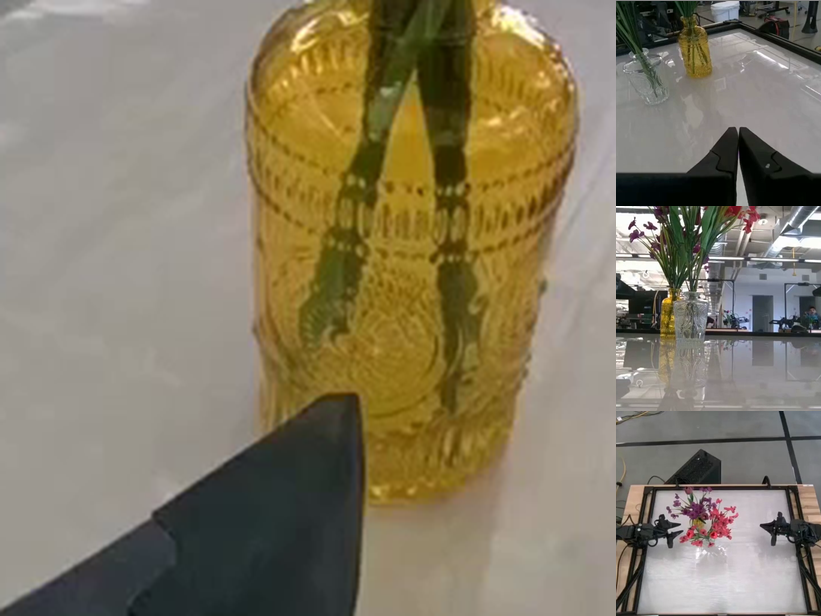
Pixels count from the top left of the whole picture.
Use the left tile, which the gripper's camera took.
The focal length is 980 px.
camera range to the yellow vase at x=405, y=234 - 17.6 cm
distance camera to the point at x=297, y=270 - 19.1 cm
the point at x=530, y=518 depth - 22.1 cm
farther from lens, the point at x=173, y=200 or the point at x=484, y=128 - The point at x=173, y=200
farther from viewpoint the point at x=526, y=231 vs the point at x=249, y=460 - The point at x=526, y=231
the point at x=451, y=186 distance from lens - 17.0 cm
